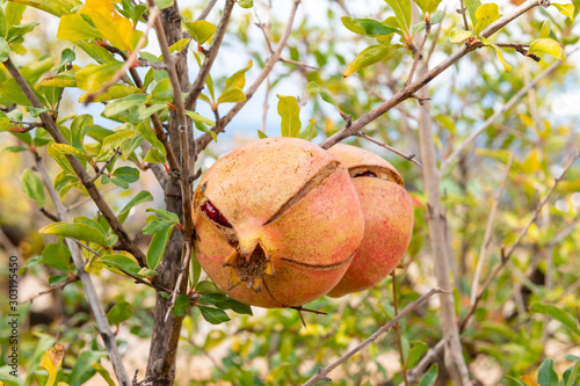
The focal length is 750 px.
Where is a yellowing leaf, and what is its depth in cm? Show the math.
Location: (370, 57)
Edges: (342, 73), (398, 44)
Size in pixels = √((398 - 342)² + (73 - 44)²) = 63 px
Actual size ≈ 3.6 cm
Depth = focal length · actual size / size in pixels = 750 · 3.6 / 63 = 42.9 cm
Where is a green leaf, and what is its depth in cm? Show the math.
Location: (74, 232)
Edges: (38, 230), (106, 240)
Size in pixels = √((106 - 38)² + (240 - 230)²) = 69 px
Actual size ≈ 3.9 cm
Depth = focal length · actual size / size in pixels = 750 · 3.9 / 69 = 42.4 cm
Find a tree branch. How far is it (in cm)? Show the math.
Location: (78, 167)
Edges: (6, 60), (143, 264)
Size in pixels = √((143 - 6)² + (264 - 60)²) = 246 px
Actual size ≈ 13.9 cm
Depth = focal length · actual size / size in pixels = 750 · 13.9 / 246 = 42.4 cm
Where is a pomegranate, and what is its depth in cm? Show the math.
Location: (276, 223)
Edges: (224, 290), (328, 153)
Size in pixels = √((328 - 224)² + (290 - 153)²) = 172 px
Actual size ≈ 8.7 cm
Depth = focal length · actual size / size in pixels = 750 · 8.7 / 172 = 37.9 cm
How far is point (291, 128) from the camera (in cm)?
44.7
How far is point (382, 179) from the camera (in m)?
0.436
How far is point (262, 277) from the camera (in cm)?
38.1
